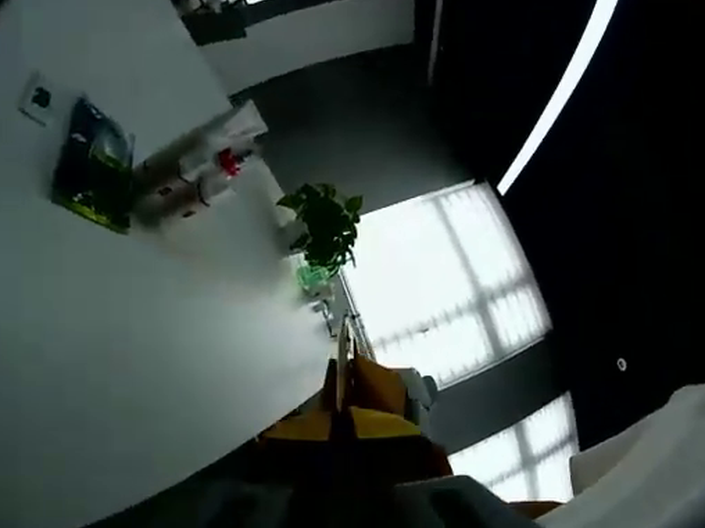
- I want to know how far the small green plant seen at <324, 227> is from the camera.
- 46.3in
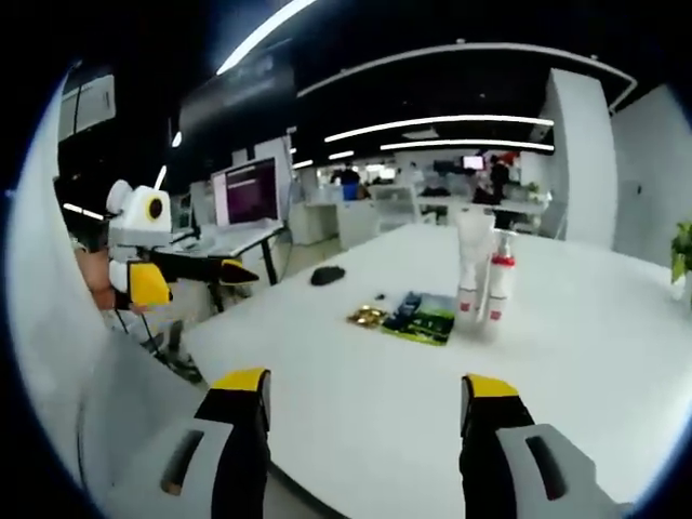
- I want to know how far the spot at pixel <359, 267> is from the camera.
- 26.3in
